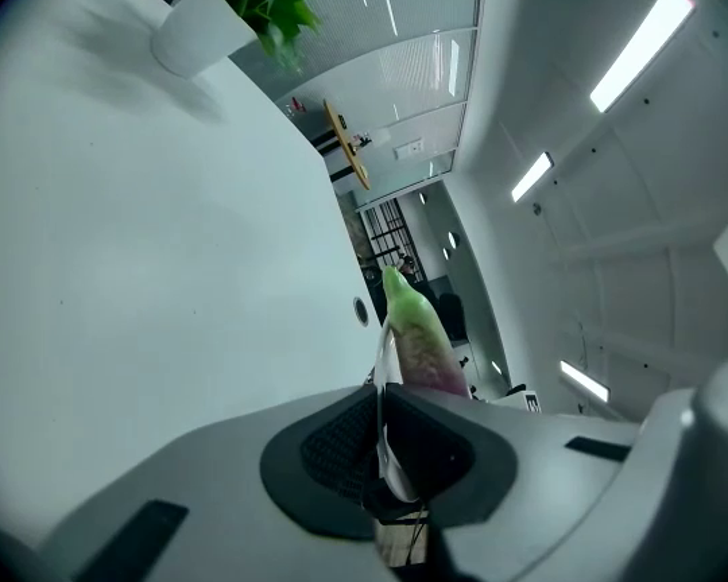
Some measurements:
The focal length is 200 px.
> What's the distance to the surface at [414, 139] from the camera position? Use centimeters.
about 250.2 centimeters
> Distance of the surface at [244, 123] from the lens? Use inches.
about 9.1 inches
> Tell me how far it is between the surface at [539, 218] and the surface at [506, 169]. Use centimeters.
about 105.4 centimeters
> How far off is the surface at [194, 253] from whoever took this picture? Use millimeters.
about 135 millimeters
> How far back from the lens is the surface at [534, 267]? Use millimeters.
about 3103 millimeters
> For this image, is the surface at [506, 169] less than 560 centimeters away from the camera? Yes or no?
yes
